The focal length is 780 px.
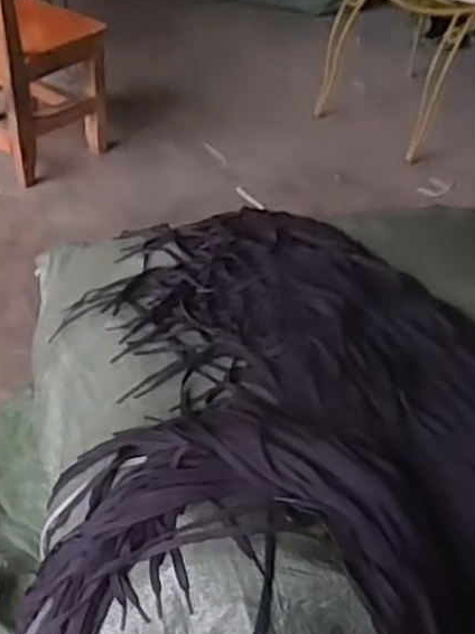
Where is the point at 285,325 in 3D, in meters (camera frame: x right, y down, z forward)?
(0.053, 0.012, 0.903)

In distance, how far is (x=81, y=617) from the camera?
622 millimetres

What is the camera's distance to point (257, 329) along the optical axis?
89.1 centimetres

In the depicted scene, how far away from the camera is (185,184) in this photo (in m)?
1.988

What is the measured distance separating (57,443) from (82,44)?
122.2 centimetres

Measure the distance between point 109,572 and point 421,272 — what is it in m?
0.606

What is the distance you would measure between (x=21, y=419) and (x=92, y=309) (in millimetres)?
336

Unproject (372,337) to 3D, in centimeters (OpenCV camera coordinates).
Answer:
(14.3, 2.5, 86.1)

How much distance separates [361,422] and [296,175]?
137.7cm

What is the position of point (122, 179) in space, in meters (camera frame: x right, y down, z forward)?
(-0.274, -0.313, 1.940)

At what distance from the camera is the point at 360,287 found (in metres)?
0.942

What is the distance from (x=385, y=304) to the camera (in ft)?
3.005

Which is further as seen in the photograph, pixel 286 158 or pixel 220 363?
pixel 286 158

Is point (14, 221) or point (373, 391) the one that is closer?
point (373, 391)

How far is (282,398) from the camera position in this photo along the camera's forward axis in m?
0.852

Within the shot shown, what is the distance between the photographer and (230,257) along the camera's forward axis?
3.220 ft

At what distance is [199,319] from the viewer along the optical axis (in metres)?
0.940

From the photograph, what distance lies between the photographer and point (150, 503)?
682 mm

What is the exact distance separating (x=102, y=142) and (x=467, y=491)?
1.510 meters

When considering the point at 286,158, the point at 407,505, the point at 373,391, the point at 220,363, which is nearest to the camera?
the point at 407,505

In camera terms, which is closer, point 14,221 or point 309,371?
point 309,371

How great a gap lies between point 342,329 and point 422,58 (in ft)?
6.157

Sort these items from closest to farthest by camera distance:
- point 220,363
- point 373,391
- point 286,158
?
1. point 373,391
2. point 220,363
3. point 286,158
